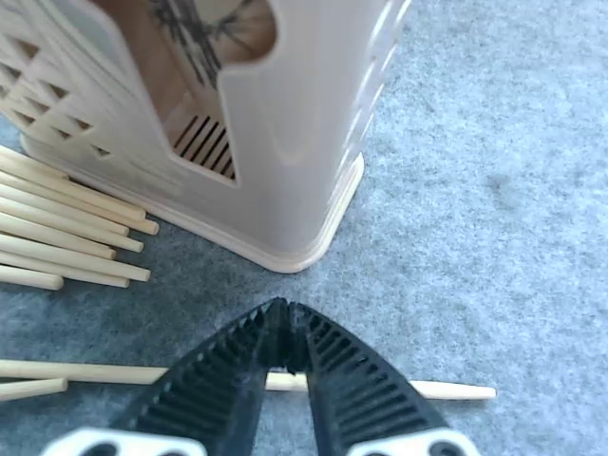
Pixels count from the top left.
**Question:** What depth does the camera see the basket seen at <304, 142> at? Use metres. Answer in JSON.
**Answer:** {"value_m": 0.095}

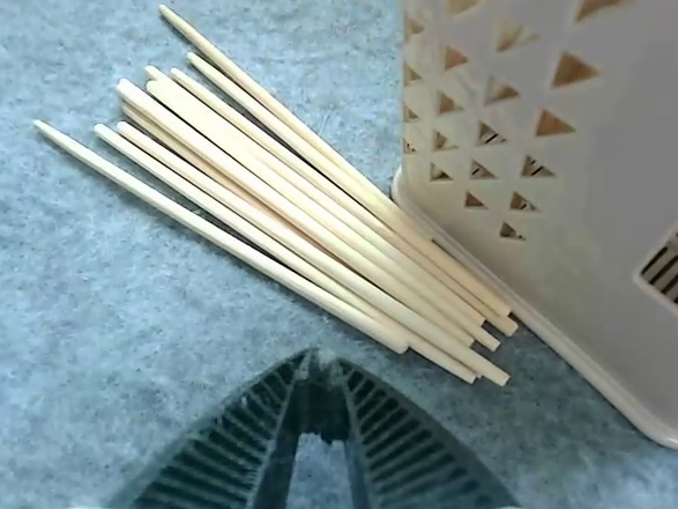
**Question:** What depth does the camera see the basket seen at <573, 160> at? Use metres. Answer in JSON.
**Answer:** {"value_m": 0.121}

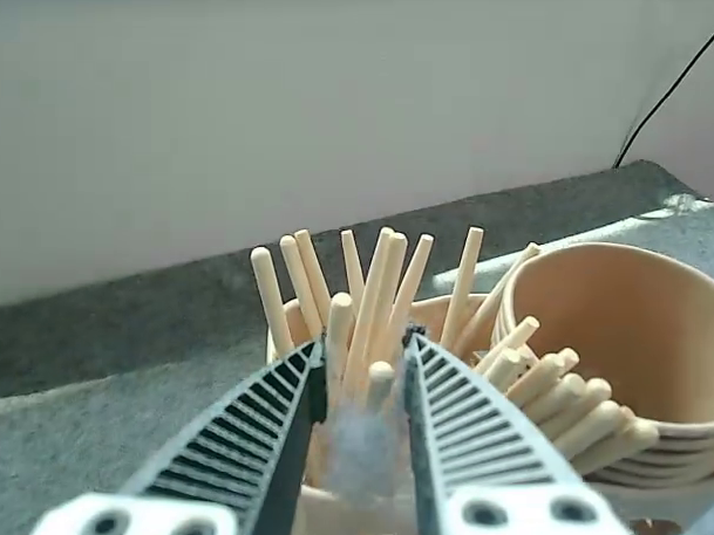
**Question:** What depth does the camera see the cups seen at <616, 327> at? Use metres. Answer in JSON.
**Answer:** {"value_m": 0.192}

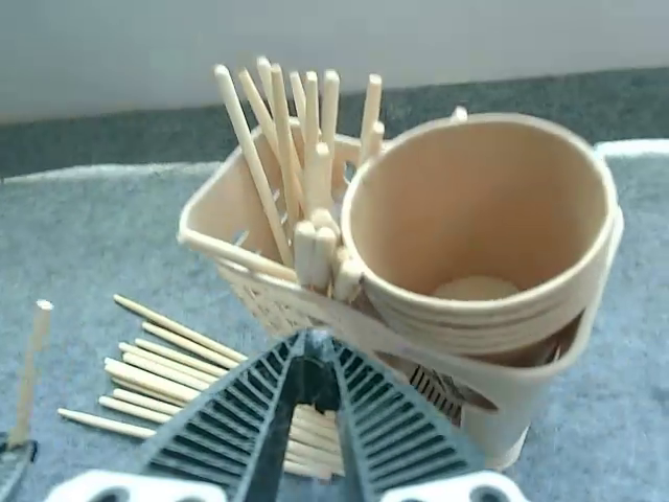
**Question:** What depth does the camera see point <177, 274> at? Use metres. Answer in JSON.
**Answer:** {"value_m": 0.375}

